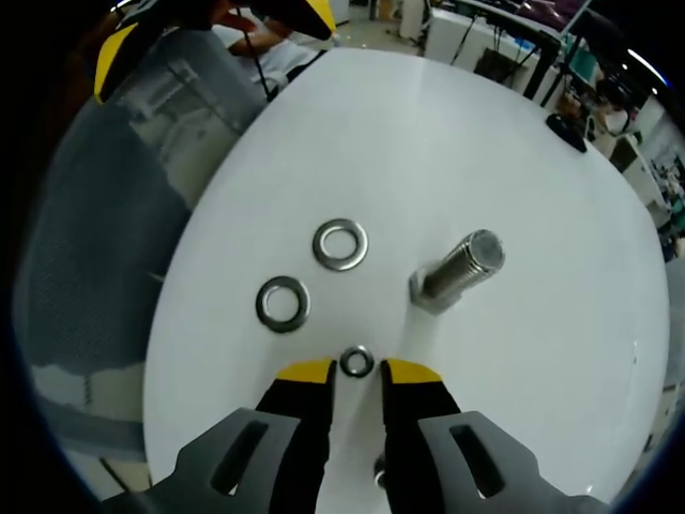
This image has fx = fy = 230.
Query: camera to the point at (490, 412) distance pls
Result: 10.4 cm
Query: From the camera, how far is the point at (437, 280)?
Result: 10.7 cm
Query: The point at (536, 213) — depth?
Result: 15.7 cm
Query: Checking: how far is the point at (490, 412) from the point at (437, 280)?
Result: 10.5 cm
